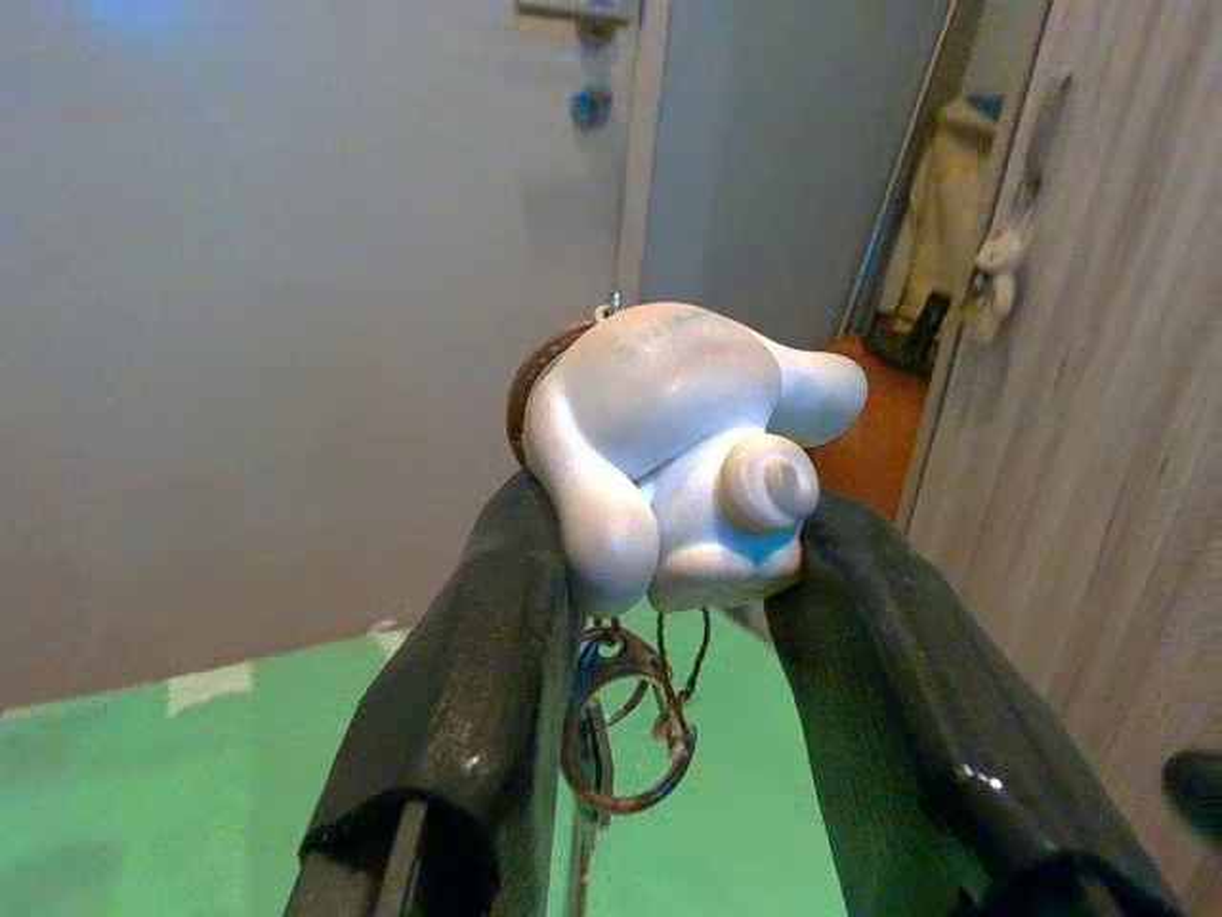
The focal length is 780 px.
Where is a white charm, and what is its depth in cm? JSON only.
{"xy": [669, 428], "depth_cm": 8.8}
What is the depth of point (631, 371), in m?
0.090
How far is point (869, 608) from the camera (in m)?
0.073
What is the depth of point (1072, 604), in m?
0.799
